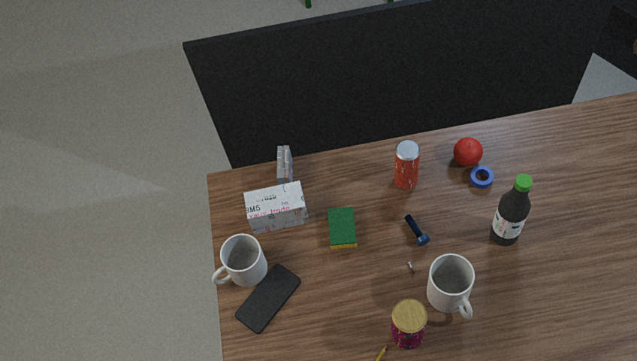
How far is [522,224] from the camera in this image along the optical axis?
4.159 ft

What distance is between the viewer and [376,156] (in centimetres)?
149.0

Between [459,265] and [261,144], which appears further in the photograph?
[261,144]

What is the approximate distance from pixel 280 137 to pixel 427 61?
0.513m

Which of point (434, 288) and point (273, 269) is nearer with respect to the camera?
point (434, 288)

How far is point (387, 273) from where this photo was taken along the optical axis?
134.1 centimetres

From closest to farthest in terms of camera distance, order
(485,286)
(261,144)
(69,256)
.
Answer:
(485,286), (261,144), (69,256)

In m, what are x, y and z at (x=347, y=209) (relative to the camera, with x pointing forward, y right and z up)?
(1.397, 0.064, -0.064)

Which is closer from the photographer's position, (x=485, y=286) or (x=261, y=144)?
(x=485, y=286)

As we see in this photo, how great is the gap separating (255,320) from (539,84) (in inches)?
47.62

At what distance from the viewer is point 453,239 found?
4.480ft

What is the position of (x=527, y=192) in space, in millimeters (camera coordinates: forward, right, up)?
(1177, 392, -22)

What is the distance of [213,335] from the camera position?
218.8 centimetres

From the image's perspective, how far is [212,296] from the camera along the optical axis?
89.03 inches

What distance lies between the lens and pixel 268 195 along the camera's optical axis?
1369 millimetres

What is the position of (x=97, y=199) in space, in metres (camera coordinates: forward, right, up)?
(2.512, -0.884, -0.077)

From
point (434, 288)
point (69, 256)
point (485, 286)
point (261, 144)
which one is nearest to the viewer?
point (434, 288)

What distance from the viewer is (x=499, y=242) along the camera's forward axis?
1.339 meters

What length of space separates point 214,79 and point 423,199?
666 mm

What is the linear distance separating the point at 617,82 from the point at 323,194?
5.576 ft

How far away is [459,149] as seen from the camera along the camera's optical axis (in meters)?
1.416

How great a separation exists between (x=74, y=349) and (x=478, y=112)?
1610 mm

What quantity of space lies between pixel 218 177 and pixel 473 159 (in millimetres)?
596
